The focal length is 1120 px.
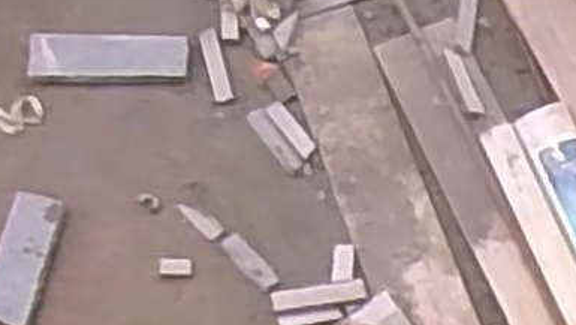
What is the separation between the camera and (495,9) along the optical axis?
4.143ft

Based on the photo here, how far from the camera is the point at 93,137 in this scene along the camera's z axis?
1.188m

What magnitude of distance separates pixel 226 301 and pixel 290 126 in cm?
20.5

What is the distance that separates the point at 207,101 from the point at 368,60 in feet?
0.600

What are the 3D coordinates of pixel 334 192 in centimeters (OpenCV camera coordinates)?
(4.9, 3.2, 119.1)

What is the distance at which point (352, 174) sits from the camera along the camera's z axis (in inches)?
47.11

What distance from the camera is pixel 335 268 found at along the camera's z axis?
1.161 metres

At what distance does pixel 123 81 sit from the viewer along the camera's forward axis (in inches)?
47.24

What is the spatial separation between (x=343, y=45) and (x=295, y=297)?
286 mm

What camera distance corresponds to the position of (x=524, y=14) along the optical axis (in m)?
1.246

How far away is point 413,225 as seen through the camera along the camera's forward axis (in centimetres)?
118.1

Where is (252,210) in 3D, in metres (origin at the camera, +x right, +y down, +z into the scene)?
(-0.038, 0.050, 1.180)

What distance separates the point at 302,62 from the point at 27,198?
331 millimetres

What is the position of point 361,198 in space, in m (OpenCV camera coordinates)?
(0.077, 0.038, 1.191)

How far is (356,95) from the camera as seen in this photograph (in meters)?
1.222

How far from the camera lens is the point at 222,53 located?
4.002ft

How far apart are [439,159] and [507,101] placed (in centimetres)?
10.7

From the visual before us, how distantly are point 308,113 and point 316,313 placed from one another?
0.220 m
